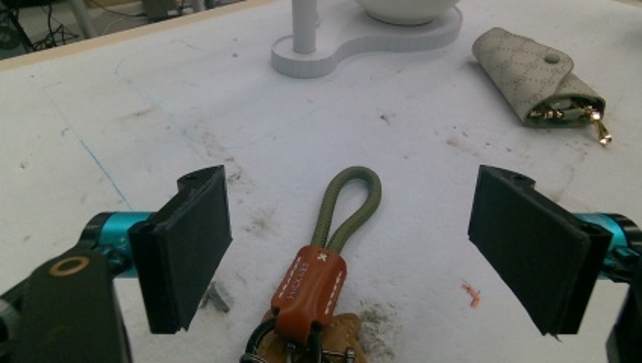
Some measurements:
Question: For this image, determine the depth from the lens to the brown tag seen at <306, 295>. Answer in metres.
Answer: 0.13

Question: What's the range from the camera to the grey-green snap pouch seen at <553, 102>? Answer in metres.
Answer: 0.23

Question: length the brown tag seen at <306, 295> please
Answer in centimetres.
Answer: 4

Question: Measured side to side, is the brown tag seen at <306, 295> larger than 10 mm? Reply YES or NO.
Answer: YES

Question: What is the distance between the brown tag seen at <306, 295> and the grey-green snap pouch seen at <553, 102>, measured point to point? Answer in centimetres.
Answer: 22

